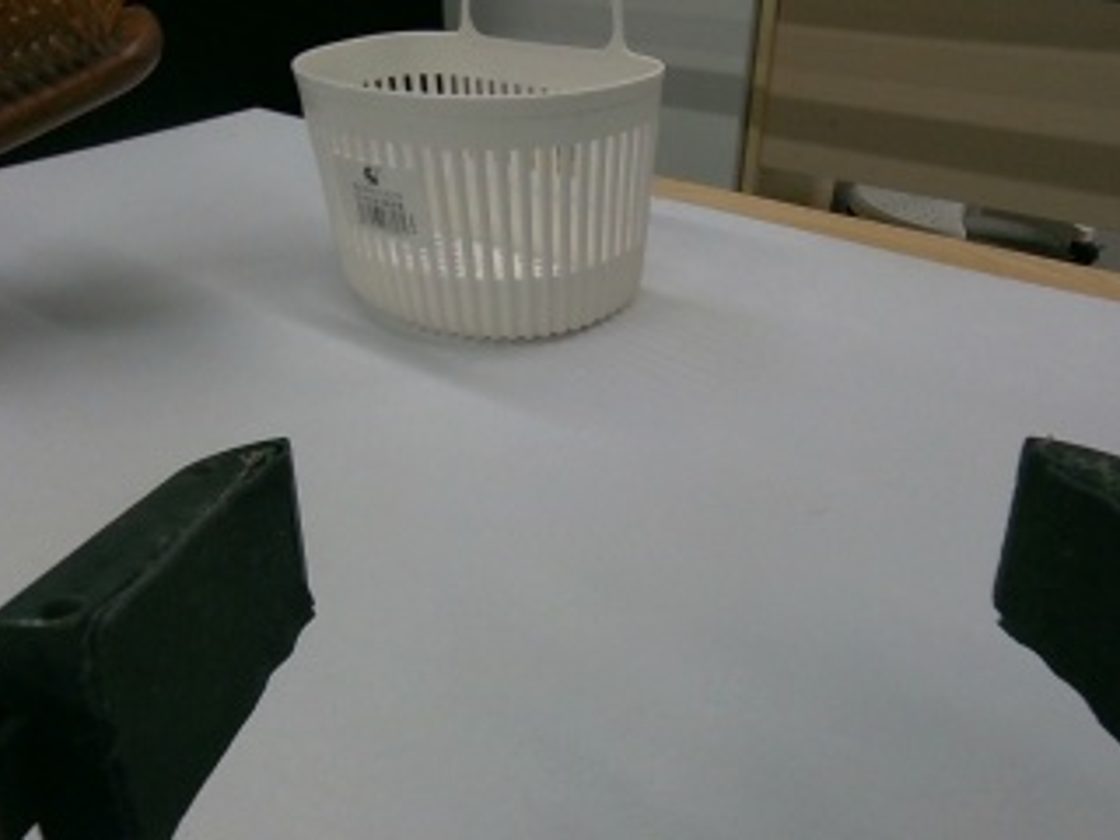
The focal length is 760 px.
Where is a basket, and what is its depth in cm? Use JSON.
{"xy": [484, 134], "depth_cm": 26.8}
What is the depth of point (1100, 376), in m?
0.303
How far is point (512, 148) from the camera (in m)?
0.272
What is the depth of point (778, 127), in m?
1.450
